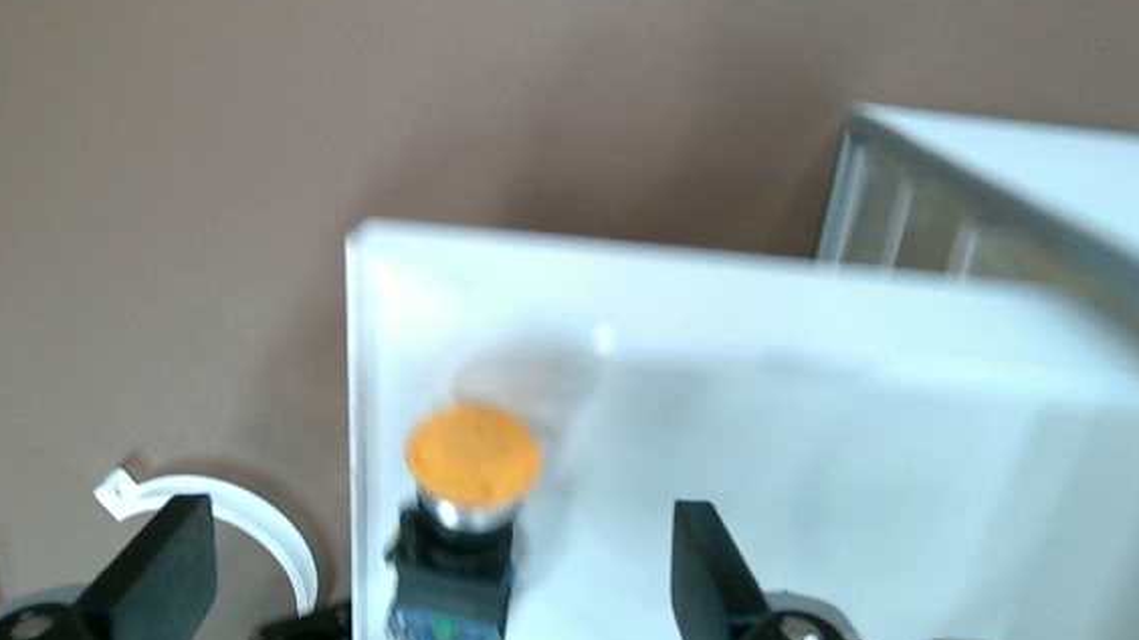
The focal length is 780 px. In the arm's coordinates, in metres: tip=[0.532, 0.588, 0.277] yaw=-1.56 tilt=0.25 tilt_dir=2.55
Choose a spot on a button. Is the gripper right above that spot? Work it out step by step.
Button: at (467, 483)
Spot straight below the gripper: (496, 363)
Error right in the image ≈ -0.005 m
Error up in the image ≈ -0.025 m
Image right, in the arm's axes = (cos(yaw), sin(yaw)) = (cos(-1.56), sin(-1.56)) = (0.011, -1.000)
Image up, in the arm's axes = (-sin(yaw), cos(yaw)) = (1.000, 0.011)
Move = error right × image right + error up × image up = -0.005 × (0.011, -1.000) + (-0.025) × (1.000, 0.011) = (-0.025, 0.005) m
New position = tip + move = (0.532, 0.588) + (-0.025, 0.005) = (0.507, 0.593) m
Distance to move = √((-0.025)² + 0.005²) = 0.025 m
Lined up (within 0.02 m)? 0.025 ≥ 0.02, so no
